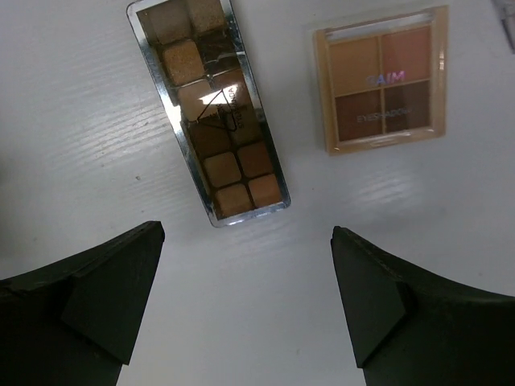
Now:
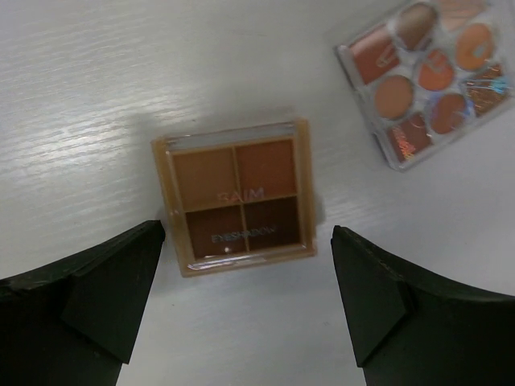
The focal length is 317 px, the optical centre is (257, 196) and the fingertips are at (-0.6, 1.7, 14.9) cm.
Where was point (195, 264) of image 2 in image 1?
[341, 145]
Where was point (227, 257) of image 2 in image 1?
[366, 138]
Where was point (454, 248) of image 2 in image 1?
out of view
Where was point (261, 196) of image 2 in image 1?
[401, 79]
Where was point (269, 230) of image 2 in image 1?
[405, 111]
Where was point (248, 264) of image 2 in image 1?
[384, 144]
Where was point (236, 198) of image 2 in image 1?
[379, 81]
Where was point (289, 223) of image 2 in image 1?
[422, 105]
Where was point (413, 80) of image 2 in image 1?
out of view
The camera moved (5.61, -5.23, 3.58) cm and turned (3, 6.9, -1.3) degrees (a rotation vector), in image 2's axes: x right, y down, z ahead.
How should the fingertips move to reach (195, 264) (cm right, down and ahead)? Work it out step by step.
Same point in image 1: (341, 145)
Lens distortion: small
Corrected for the turn = (341, 145) rotated by (-3, -6.9, 1.3) degrees = (302, 164)
Shift in x = 302 − 195 = 107 px
Pixels from centre = 302 − 257 = 45 px
Depth = (focal length × move right − pixels from centre × move ahead) ÷ shift = (317 × 5.61 − 45 × 3.58) ÷ 107 = (1778.37 − 161.1) ÷ 107 = 1617.27 ÷ 107 = 15.1 cm
Right of the camera = (x − centre x) × depth ÷ focal length = (195 − 257) × 15.1 ÷ 317 = -3.0 cm
Down from the camera = (y − centre y) × depth ÷ focal length = (264 − 196) × 15.1 ÷ 317 = 3.2 cm
Offset = (right, down, depth) − fingertips = (-3.0, 3.2, 15.1) − (-0.6, 1.7, 14.9) = (-2.4, 1.5, 0.2) cm
Would closing now pinch that exact spot? maybe
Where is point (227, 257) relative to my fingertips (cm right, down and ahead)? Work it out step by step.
Same point in image 1: (366, 138)
Lens distortion: small
Corrected for the turn = (366, 138) rotated by (-3, -6.9, 1.3) degrees = (325, 159)
Shift in x = 325 − 227 = 98 px
Pixels from centre = 325 − 257 = 68 px
Depth = (focal length × move right − pixels from centre × move ahead) ÷ shift = (317 × 5.61 − 68 × 3.58) ÷ 98 = (1778.37 − 243.44) ÷ 98 = 1534.93 ÷ 98 = 15.7 cm
Right of the camera = (x − centre x) × depth ÷ focal length = (227 − 257) × 15.7 ÷ 317 = -1.5 cm
Down from the camera = (y − centre y) × depth ÷ focal length = (257 − 196) × 15.7 ÷ 317 = 3.0 cm
Offset = (right, down, depth) − fingertips = (-1.5, 3.0, 15.7) − (-0.6, 1.7, 14.9) = (-0.9, 1.3, 0.8) cm
Would closing now pinch that exact spot? maybe
